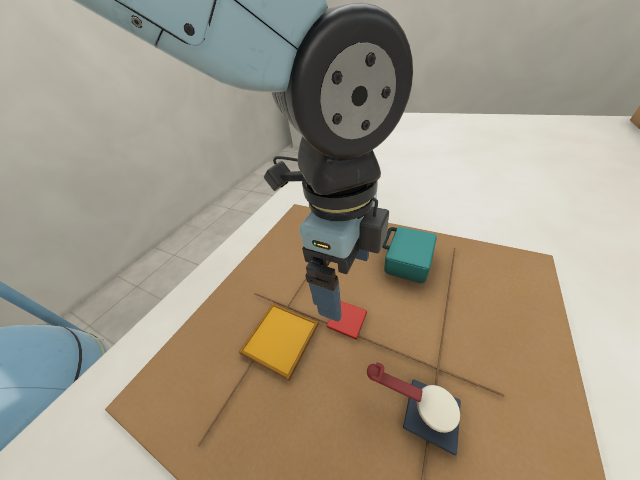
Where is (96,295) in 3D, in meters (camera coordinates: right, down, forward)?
(-1.456, 0.361, 1.548)

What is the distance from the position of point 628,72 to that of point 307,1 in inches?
98.85

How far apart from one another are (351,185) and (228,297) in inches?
15.50

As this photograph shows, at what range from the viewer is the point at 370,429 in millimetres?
304

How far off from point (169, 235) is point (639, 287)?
2337 mm

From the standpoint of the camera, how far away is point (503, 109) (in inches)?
72.24

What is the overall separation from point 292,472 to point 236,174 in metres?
2.46

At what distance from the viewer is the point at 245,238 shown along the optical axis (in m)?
0.62

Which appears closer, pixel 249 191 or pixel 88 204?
pixel 88 204

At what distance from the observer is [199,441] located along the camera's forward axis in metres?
0.32

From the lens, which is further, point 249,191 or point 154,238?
point 249,191

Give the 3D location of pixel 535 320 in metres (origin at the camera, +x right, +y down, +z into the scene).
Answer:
(0.344, 0.128, 0.379)

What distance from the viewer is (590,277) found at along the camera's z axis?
0.43 m

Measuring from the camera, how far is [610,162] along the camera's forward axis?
67.9 cm

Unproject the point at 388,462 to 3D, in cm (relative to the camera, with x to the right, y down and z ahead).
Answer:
(8.1, 26.2, 28.0)

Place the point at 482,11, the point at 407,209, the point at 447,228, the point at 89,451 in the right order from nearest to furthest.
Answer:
the point at 89,451 < the point at 447,228 < the point at 407,209 < the point at 482,11

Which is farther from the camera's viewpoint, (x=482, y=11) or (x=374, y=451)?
(x=482, y=11)

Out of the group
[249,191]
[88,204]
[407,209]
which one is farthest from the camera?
[249,191]

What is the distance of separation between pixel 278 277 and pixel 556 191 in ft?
2.41

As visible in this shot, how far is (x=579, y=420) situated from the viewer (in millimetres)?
287

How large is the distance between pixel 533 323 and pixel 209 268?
625 mm

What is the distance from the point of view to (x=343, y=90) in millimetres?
136

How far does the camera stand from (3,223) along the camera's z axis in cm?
116.6
